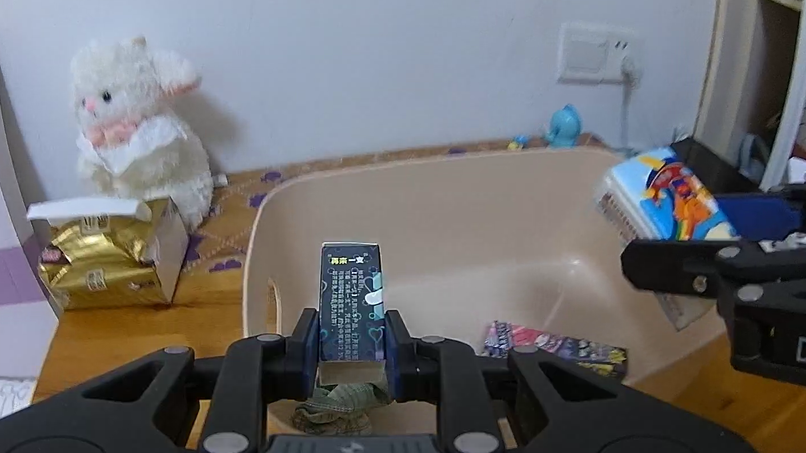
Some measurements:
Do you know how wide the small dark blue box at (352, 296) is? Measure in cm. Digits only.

2.2

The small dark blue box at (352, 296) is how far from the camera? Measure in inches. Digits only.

5.7

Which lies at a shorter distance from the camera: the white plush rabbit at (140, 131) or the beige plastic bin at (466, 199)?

beige plastic bin

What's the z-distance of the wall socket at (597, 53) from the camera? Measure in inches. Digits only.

21.7

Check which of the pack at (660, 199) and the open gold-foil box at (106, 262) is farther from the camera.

open gold-foil box

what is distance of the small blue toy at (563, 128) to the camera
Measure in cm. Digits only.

53.4

